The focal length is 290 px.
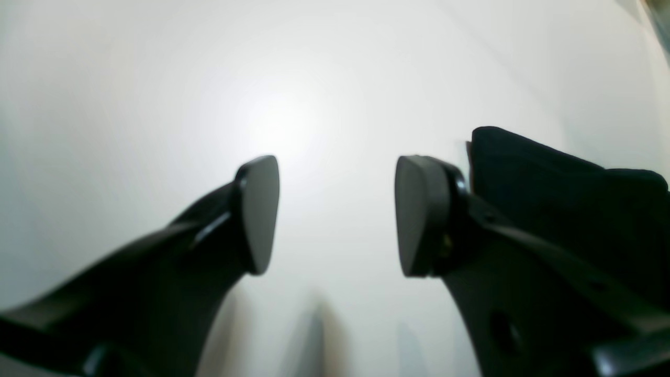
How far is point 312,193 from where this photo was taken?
0.668 feet

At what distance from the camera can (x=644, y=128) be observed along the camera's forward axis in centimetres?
36.7

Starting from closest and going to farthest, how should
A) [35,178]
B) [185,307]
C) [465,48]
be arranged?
1. [185,307]
2. [35,178]
3. [465,48]

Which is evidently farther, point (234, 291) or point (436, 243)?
point (234, 291)

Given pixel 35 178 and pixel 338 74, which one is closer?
pixel 35 178

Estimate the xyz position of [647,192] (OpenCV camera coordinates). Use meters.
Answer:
(0.316, 0.001, 0.287)

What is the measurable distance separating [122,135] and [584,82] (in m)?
0.49

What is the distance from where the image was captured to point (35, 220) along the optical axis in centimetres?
15.3

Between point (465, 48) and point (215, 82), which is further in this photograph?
point (465, 48)

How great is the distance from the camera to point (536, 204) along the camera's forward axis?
0.25m

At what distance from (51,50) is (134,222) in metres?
0.13

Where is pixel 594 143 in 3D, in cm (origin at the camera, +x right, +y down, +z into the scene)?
(29.1, -5.5, 32.1)

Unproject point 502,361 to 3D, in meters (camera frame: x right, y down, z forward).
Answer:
(0.038, 0.040, 0.066)

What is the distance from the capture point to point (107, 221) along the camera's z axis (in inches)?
6.42

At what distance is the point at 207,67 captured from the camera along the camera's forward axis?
8.33 inches

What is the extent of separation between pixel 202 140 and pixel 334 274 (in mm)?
128

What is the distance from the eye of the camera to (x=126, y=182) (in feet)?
0.56

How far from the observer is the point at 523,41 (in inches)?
13.44

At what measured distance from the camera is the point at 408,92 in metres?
0.26

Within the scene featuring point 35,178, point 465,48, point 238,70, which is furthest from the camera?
point 465,48

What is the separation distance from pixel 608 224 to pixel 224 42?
1.246ft

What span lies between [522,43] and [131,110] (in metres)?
0.41

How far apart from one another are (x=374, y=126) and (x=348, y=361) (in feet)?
0.57
